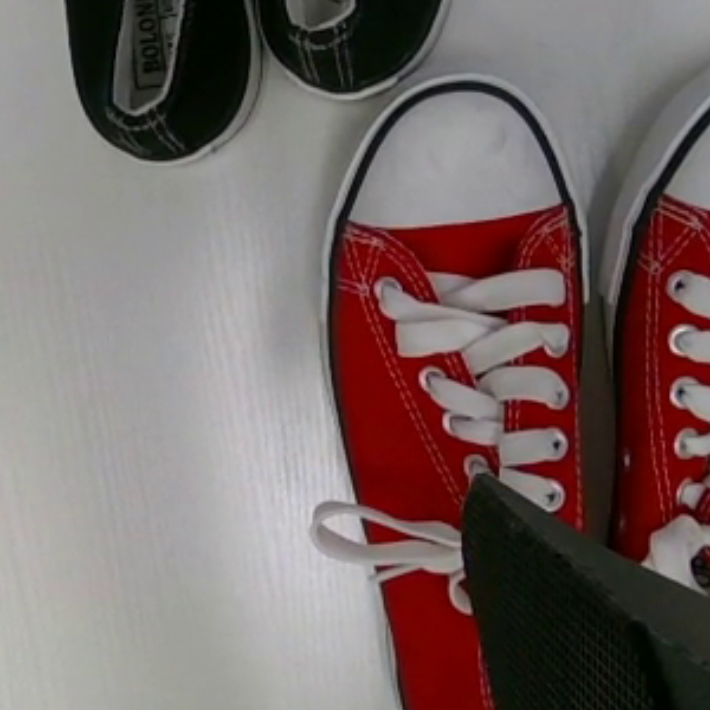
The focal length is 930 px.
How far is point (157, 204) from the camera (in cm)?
34.7
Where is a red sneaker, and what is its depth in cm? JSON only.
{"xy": [453, 313], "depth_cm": 28.9}
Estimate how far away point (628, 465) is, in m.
0.293
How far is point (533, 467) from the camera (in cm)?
28.0
